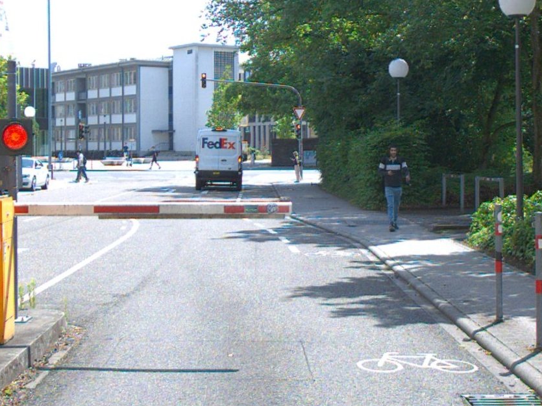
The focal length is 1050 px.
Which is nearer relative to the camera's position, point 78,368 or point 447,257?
point 78,368

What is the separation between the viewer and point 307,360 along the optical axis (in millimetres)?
8006

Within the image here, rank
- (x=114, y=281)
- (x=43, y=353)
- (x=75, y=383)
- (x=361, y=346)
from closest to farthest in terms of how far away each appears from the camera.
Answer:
(x=75, y=383), (x=43, y=353), (x=361, y=346), (x=114, y=281)

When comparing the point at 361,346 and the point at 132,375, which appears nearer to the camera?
the point at 132,375

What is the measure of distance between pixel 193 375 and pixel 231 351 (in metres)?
0.93

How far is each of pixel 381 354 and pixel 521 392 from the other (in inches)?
56.7

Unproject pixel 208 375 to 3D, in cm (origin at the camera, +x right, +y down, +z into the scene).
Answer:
(-44, 116, 746)

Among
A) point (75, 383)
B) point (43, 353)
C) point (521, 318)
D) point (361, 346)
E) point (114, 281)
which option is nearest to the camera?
point (75, 383)

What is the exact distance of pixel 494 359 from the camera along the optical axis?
8.13 meters

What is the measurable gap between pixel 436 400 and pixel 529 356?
1.44 metres

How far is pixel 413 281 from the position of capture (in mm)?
12778

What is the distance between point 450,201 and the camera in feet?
91.7

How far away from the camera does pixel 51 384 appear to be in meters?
7.06

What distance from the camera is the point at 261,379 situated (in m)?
7.46

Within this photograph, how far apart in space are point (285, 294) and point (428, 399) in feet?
16.4

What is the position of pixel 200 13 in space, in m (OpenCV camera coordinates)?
(-3.41, -8.67, 50.05)

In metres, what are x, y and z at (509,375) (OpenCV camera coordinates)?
(1.71, 1.18, 7.58)

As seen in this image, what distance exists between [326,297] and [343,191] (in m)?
24.6

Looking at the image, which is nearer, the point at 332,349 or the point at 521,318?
the point at 332,349

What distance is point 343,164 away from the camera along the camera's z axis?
1455 inches

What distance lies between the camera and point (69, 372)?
738 centimetres

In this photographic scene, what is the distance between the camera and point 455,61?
102 ft

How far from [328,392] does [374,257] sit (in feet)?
30.6
